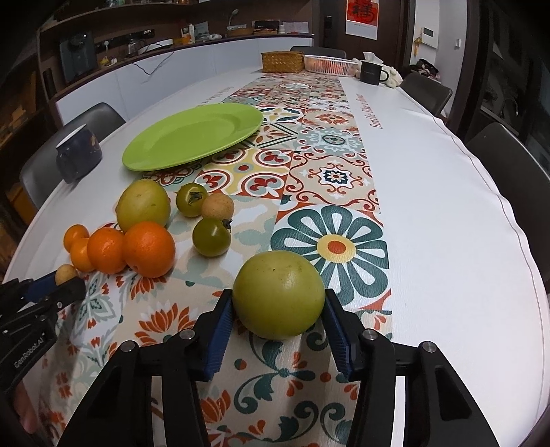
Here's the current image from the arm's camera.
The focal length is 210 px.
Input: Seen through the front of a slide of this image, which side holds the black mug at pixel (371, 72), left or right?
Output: right
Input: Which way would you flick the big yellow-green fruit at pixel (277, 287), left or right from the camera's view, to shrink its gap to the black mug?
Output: right
